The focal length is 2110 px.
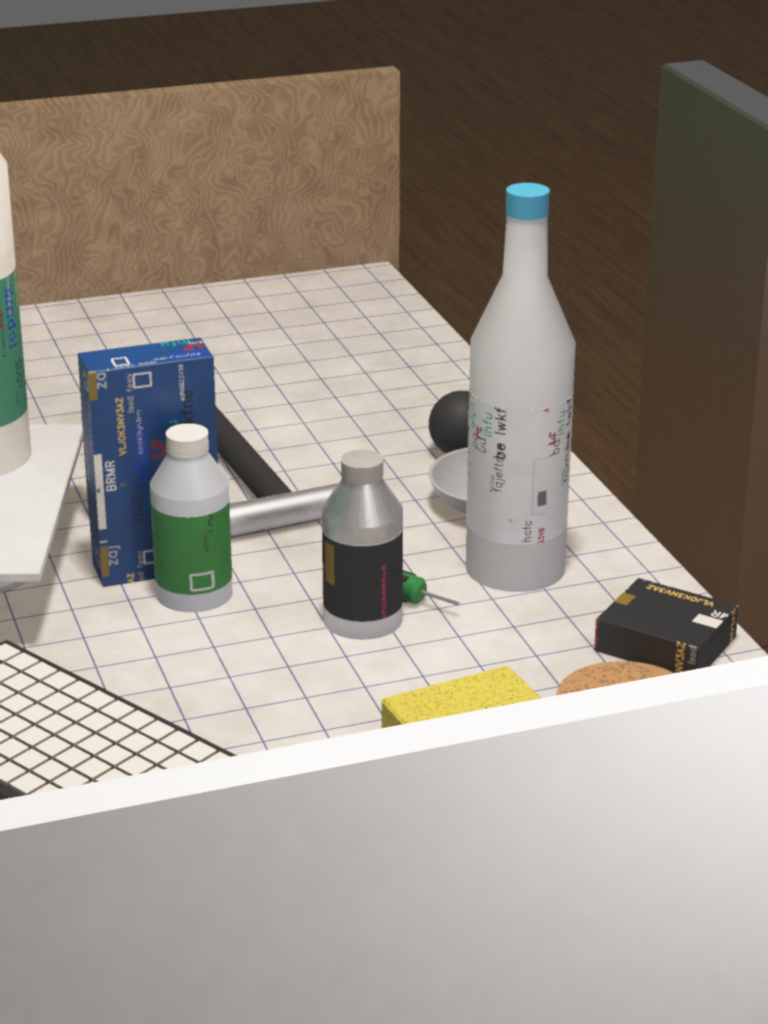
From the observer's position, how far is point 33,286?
6.835 ft

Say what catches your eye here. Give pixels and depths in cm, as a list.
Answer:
- bottle [362, 551]: 148.6 cm

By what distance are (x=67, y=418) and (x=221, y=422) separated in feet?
0.511

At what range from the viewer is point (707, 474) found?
9.460ft

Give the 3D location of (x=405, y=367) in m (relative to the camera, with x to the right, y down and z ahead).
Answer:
(0.020, -0.133, 1.954)

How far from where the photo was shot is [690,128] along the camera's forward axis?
2777 mm

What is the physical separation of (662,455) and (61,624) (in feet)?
5.293

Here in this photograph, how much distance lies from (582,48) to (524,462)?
432.1 cm

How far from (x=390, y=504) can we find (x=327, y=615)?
0.100 m

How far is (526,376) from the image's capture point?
150.0 cm

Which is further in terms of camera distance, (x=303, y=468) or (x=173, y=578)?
(x=303, y=468)

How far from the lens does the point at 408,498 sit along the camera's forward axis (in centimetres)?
171.7

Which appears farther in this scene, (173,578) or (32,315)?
(32,315)

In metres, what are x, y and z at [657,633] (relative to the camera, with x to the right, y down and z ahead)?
(0.191, 0.085, 1.473)

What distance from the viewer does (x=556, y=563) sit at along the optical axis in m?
1.585

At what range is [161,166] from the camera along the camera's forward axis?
207.2cm

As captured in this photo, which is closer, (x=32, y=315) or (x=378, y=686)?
(x=378, y=686)

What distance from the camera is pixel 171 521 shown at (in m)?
1.521
